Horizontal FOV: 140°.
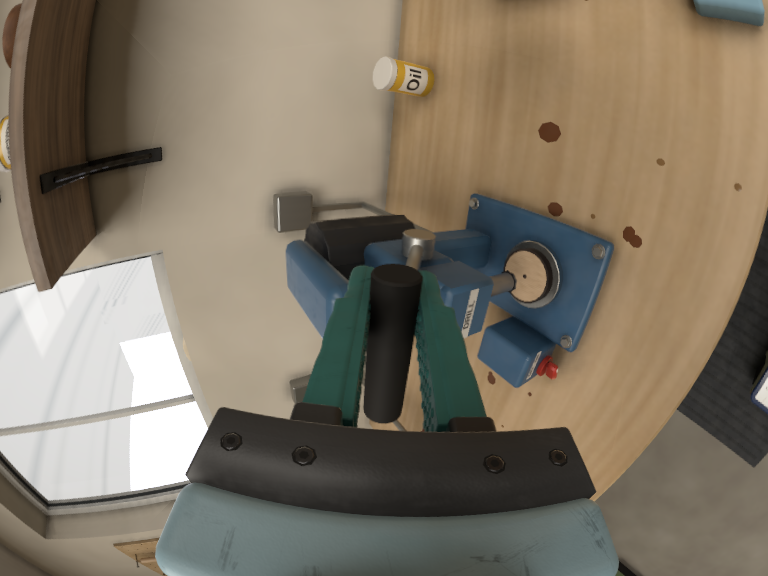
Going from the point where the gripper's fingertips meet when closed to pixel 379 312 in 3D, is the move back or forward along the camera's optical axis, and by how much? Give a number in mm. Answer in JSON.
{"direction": "back", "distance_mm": 38}

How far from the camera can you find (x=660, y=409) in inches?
9.90

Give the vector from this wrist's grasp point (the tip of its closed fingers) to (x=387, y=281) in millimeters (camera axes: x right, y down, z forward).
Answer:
(-4, 0, -45)

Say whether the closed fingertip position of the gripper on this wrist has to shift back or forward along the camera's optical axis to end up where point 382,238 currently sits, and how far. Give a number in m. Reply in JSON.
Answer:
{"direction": "forward", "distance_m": 0.186}

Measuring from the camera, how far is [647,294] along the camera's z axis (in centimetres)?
26.3

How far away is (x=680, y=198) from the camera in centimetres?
21.0

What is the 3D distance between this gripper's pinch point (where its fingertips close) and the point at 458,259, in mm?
251

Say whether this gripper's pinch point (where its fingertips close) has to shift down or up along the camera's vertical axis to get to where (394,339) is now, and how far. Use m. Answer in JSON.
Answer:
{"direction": "down", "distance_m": 0.025}

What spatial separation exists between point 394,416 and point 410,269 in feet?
0.265

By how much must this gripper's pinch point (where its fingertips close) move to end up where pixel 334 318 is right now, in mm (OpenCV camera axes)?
(-23, 14, -53)

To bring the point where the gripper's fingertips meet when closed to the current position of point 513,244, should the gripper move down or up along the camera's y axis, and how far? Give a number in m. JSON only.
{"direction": "up", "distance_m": 0.056}

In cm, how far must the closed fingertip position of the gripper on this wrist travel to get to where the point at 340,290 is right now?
10.2

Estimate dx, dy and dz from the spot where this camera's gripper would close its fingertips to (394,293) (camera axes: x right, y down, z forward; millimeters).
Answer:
(-1, 5, -45)

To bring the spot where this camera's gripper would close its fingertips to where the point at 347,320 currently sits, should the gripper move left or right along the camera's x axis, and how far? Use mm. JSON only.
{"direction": "left", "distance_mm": 18}

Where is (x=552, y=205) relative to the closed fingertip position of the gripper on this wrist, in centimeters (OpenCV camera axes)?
(20.9, -10.2, 18.4)

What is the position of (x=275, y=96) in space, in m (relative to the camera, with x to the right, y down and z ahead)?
(-0.192, -0.338, 0.463)

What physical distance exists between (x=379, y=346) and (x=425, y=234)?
184mm

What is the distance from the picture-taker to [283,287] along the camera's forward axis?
0.641 meters

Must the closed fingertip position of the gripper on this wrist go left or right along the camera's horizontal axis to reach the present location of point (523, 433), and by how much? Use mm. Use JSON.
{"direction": "right", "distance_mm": 26}
